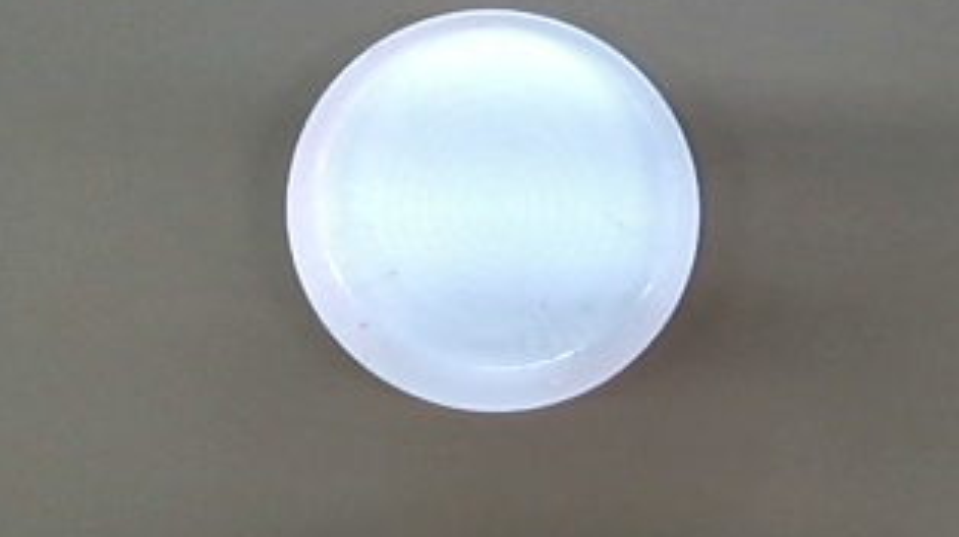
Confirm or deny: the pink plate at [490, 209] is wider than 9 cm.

yep

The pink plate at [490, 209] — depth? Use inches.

21.3 in

